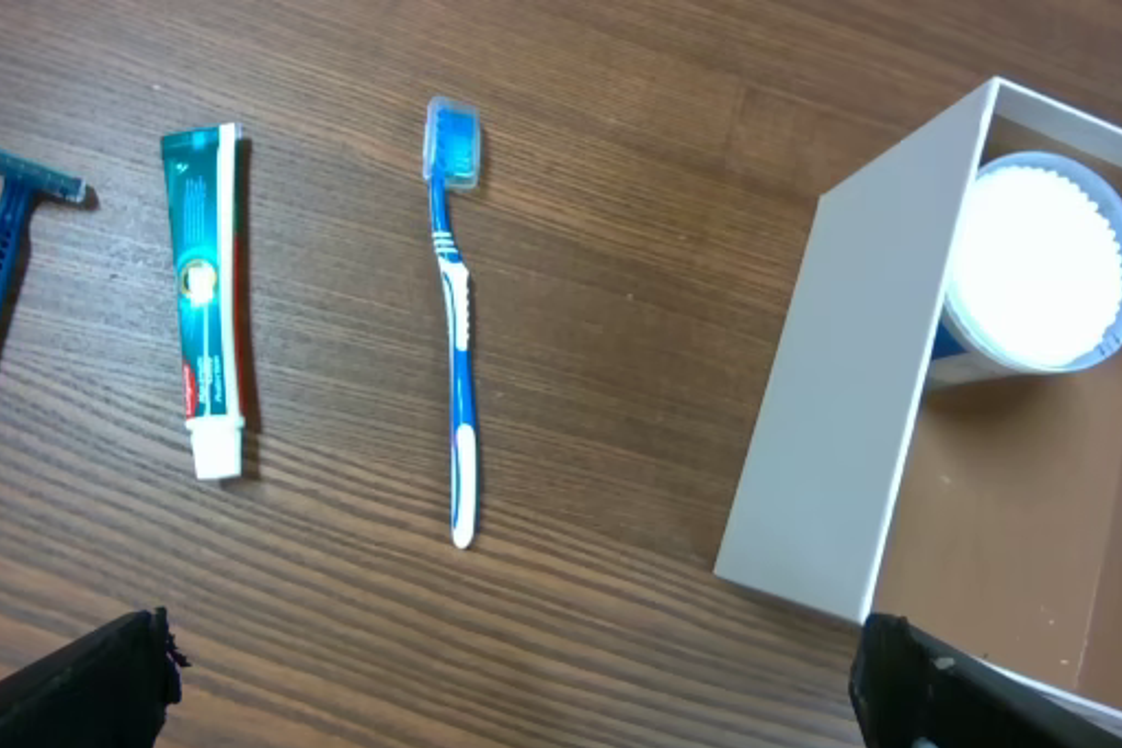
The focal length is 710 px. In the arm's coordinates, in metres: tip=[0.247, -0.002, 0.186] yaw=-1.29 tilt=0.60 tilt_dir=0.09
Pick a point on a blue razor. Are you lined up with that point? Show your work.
Blue razor: pixel (29, 183)
Going straight down, the gripper lands at: (448, 543)
Gap right in the picture ≈ -0.170 m
Gap up in the picture ≈ 0.141 m
Picture right, in the arm's axes = (cos(yaw), sin(yaw)) = (cos(-1.29), sin(-1.29)) = (0.277, -0.961)
Picture up, in the arm's axes = (-sin(yaw), cos(yaw)) = (0.961, 0.277)
Move = gap right * picture right + gap up * picture up = -0.170 * (0.277, -0.961) + 0.141 * (0.961, 0.277) = (0.088, 0.202) m
Target = tip + move = (0.247, -0.002) + (0.088, 0.202) = (0.335, 0.200) m
Length of the move = sqrt(0.088^2 + 0.202^2) = 0.220 m
Lined up (within 0.02 m)? 0.220 >= 0.02, so no
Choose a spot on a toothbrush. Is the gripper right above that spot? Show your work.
Toothbrush: pixel (454, 119)
Going straight down, the gripper lands at: (448, 543)
Gap right in the picture ≈ -0.002 m
Gap up in the picture ≈ 0.177 m
Picture right, in the arm's axes = (cos(yaw), sin(yaw)) = (cos(-1.29), sin(-1.29)) = (0.277, -0.961)
Picture up, in the arm's axes = (-sin(yaw), cos(yaw)) = (0.961, 0.277)
Move = gap right * picture right + gap up * picture up = -0.002 * (0.277, -0.961) + 0.177 * (0.961, 0.277) = (0.170, 0.051) m
Target = tip + move = (0.247, -0.002) + (0.170, 0.051) = (0.417, 0.049) m
Length of the move = sqrt(0.170^2 + 0.051^2) = 0.177 m
Lined up (within 0.02 m)? 0.177 >= 0.02, so no
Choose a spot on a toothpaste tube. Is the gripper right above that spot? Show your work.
Toothpaste tube: pixel (200, 152)
Going straight down, the gripper lands at: (448, 543)
Gap right in the picture ≈ -0.105 m
Gap up in the picture ≈ 0.157 m
Picture right, in the arm's axes = (cos(yaw), sin(yaw)) = (cos(-1.29), sin(-1.29)) = (0.277, -0.961)
Picture up, in the arm's axes = (-sin(yaw), cos(yaw)) = (0.961, 0.277)
Move = gap right * picture right + gap up * picture up = -0.105 * (0.277, -0.961) + 0.157 * (0.961, 0.277) = (0.122, 0.144) m
Target = tip + move = (0.247, -0.002) + (0.122, 0.144) = (0.369, 0.142) m
Length of the move = sqrt(0.122^2 + 0.144^2) = 0.189 m
Lined up (within 0.02 m)? 0.189 >= 0.02, so no
